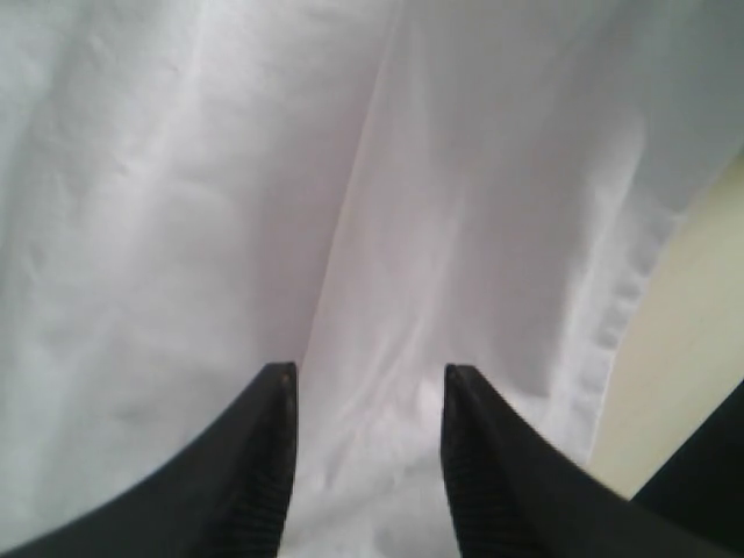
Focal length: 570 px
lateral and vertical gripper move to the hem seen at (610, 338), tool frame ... Right 10 cm, down 5 cm
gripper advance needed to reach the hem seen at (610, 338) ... 11 cm
